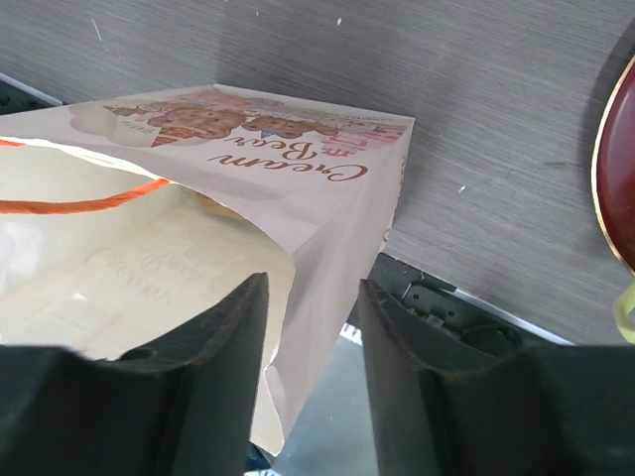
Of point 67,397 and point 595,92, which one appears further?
point 595,92

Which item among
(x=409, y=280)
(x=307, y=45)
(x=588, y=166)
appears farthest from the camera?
(x=409, y=280)

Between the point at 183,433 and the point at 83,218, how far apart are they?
0.271 m

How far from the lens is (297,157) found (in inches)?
8.36

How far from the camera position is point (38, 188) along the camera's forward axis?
9.81 inches

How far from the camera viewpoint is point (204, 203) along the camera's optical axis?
0.392 meters

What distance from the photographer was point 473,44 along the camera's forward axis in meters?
0.313

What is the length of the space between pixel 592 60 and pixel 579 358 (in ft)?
1.143

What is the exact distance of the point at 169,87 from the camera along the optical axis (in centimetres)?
42.5

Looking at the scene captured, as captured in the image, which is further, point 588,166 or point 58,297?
point 588,166

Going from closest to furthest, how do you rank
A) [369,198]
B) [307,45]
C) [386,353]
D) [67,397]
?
[67,397]
[386,353]
[369,198]
[307,45]

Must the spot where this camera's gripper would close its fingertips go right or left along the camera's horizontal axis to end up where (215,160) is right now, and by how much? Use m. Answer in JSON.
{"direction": "left", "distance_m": 0.050}

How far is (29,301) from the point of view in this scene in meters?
0.250

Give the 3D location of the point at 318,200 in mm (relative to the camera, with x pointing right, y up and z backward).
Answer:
(0, 16, -166)

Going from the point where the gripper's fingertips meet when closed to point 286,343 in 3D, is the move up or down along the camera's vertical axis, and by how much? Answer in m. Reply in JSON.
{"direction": "down", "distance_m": 0.023}

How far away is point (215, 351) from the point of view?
7.3 centimetres

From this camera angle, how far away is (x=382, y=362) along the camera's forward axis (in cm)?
8.6

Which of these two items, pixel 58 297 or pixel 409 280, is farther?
pixel 409 280

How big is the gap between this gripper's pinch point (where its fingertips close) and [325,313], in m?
0.045

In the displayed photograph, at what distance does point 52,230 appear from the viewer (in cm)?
26.0

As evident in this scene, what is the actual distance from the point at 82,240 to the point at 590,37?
406 millimetres

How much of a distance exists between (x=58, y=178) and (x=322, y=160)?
18.4 cm

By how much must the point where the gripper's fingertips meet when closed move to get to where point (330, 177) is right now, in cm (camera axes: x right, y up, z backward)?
(0.9, 4.8, -4.3)

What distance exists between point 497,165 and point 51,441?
1.207ft

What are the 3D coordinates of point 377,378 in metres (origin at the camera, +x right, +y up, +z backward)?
(0.014, -0.035, -0.096)

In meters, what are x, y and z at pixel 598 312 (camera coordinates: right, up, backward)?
(0.265, -0.071, -0.364)

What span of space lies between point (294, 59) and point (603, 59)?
0.827 ft
